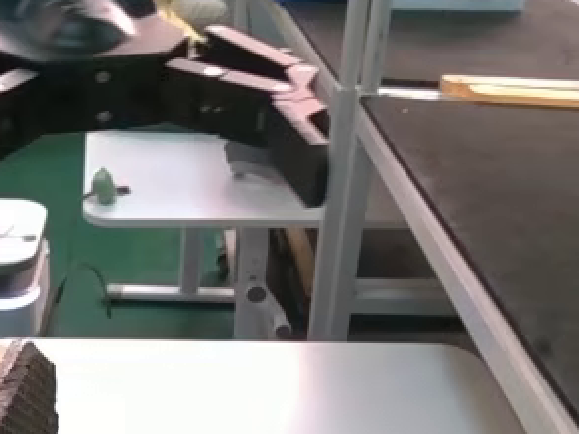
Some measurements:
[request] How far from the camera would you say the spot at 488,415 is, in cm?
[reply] approx. 88.2cm
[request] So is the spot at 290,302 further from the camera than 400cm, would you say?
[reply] no
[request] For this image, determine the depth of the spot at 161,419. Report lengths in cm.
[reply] approx. 86.0cm
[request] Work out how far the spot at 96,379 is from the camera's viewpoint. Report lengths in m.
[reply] approx. 0.918m
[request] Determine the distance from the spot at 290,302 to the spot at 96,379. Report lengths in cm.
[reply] approx. 67.8cm
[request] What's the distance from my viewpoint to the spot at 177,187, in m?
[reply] approx. 1.562m
